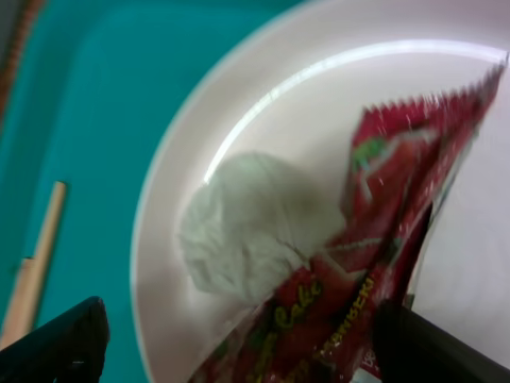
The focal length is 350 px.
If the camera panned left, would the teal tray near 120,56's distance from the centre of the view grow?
No
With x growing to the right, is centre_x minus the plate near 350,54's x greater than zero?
No
